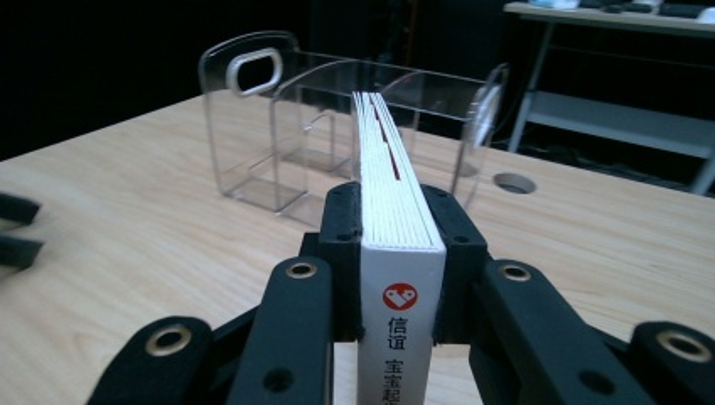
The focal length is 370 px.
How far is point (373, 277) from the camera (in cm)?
7.6
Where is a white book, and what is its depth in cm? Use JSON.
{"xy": [403, 252], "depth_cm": 7.3}
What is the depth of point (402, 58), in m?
1.934
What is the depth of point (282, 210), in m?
0.361
